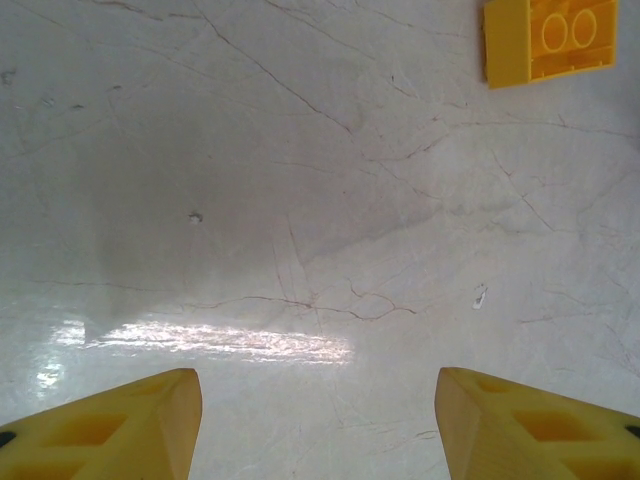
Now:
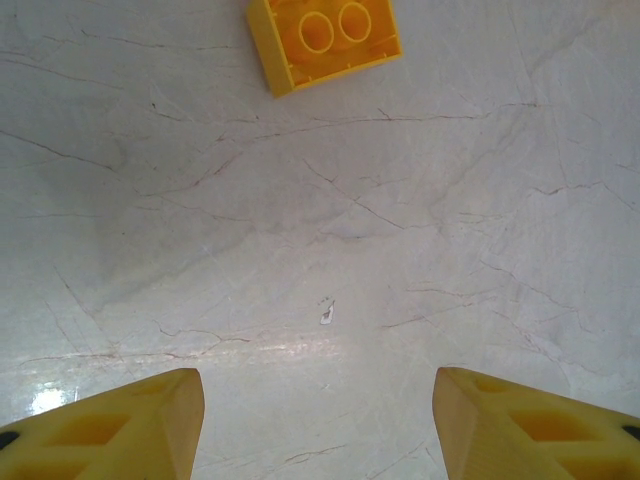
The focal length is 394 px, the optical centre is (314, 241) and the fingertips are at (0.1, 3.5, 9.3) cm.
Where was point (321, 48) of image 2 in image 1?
[555, 48]
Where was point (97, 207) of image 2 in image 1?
[330, 163]
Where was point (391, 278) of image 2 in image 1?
[534, 276]
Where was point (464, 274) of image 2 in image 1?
[591, 284]
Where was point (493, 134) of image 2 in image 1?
out of view
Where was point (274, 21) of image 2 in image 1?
[529, 17]
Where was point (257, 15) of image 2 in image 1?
[505, 9]
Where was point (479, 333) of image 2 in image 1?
[591, 343]
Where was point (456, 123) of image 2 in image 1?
[614, 139]
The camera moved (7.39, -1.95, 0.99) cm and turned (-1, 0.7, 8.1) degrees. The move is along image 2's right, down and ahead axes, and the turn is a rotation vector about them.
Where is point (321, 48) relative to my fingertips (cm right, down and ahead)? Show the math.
In image 1: (555, 48)
Lens distortion: small
With the camera's turn undone = (555, 48) rotated by (1, -0.7, -8.1) degrees = (521, 9)
Parallax in x = 521 - 321 = 200 px
Pixels from centre = 521 - 314 = 207 px
Depth = (focal length * move right - pixels from centre * move ahead) / parallax = (394 * 7.39 - 207 * 0.99) / 200 = (2911.66 - 204.93) / 200 = 2706.73 / 200 = 13.5 cm
Right of the camera = (x - centre x) * depth / focal length = (321 - 314) * 13.5 / 394 = 0.2 cm
Down from the camera = (y - centre y) * depth / focal length = (48 - 241) * 13.5 / 394 = -6.6 cm
Offset = (right, down, depth) - fingertips = (0.2, -6.6, 13.5) - (0.1, 3.5, 9.3) = (0.1, -10.1, 4.2) cm
Between the fingers? no
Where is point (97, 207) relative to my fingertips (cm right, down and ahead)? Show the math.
In image 1: (330, 163)
Lens distortion: small
With the camera's turn undone = (330, 163) rotated by (1, -0.7, -8.1) degrees = (314, 155)
Parallax in x = 314 - 97 = 217 px
Pixels from centre = 314 - 314 = 0 px
Depth = (focal length * move right - pixels from centre * move ahead) / parallax = (394 * 7.39 - 0 * 0.99) / 217 = (2911.66 - 0) / 217 = 2911.66 / 217 = 13.4 cm
Right of the camera = (x - centre x) * depth / focal length = (97 - 314) * 13.4 / 394 = -7.4 cm
Down from the camera = (y - centre y) * depth / focal length = (207 - 241) * 13.4 / 394 = -1.2 cm
Offset = (right, down, depth) - fingertips = (-7.4, -1.2, 13.4) - (0.1, 3.5, 9.3) = (-7.5, -4.7, 4.1) cm
Between the fingers? no
